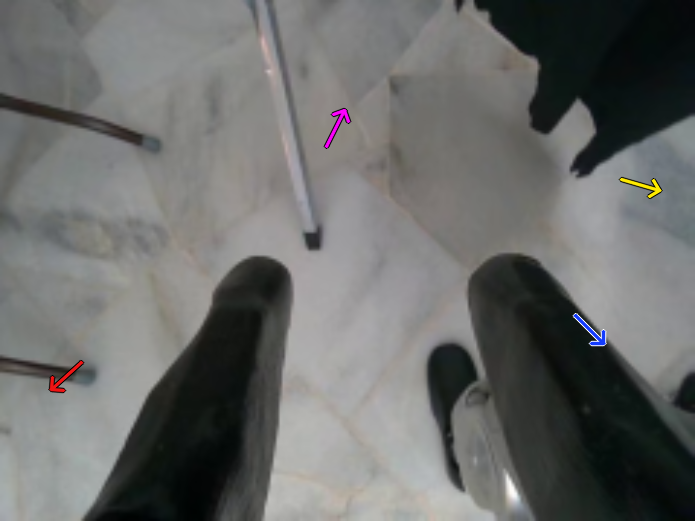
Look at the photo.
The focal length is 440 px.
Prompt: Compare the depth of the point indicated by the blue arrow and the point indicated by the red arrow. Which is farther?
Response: The point indicated by the red arrow.

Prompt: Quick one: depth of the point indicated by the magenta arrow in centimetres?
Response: Maybe 69.7 cm.

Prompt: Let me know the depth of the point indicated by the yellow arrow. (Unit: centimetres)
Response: Close to 61.3 cm.

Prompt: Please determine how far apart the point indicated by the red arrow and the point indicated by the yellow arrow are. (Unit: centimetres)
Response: My estimate is 97.7 cm.

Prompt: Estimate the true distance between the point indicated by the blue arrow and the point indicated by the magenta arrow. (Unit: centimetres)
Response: My estimate is 68.0 cm.

